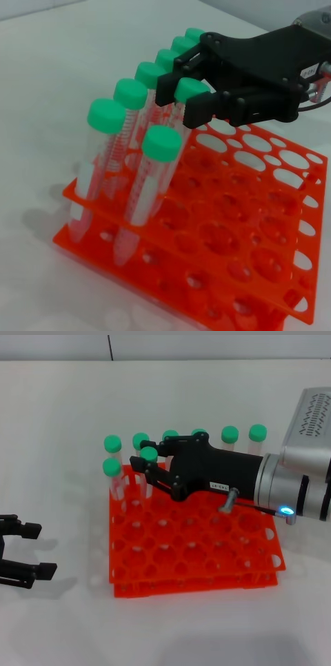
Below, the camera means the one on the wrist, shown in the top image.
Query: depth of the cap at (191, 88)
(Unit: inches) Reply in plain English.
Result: The cap at (191, 88) has a depth from the camera of 10.5 inches.
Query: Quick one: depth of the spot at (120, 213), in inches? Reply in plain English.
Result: The spot at (120, 213) sits 10.7 inches from the camera.
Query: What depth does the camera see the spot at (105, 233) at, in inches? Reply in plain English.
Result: The spot at (105, 233) has a depth from the camera of 12.3 inches.
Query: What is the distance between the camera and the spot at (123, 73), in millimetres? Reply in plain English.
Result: Measured from the camera, the spot at (123, 73) is 544 millimetres away.
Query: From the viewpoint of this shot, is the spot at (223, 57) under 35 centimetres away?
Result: yes
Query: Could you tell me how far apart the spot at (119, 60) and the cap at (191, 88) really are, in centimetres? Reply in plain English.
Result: The estimated distance from the cap at (191, 88) to the spot at (119, 60) is 32.5 centimetres.
